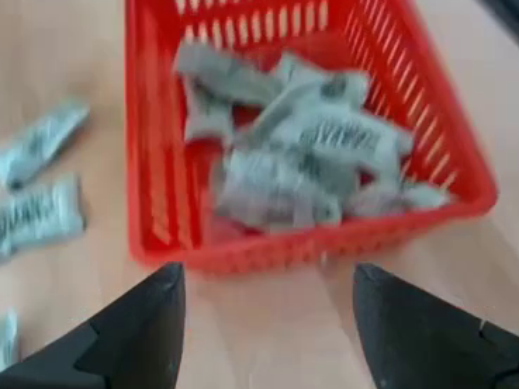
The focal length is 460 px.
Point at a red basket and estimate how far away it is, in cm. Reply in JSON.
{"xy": [260, 0], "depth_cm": 22.5}
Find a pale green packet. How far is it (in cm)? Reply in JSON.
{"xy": [20, 162], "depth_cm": 22.6}
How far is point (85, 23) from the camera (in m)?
0.281
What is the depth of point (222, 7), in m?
0.226
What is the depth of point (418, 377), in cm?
7.6
